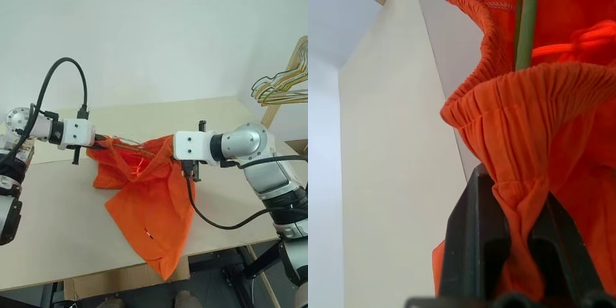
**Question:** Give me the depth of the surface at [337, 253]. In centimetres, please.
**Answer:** 55.2

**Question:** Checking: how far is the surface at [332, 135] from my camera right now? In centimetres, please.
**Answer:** 69.2

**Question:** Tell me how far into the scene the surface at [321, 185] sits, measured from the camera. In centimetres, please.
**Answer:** 60.5

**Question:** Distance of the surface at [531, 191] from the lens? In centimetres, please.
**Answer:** 6.0

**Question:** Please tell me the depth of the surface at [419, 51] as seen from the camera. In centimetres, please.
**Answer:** 47.9

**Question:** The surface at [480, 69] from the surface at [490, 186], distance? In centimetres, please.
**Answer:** 4.2

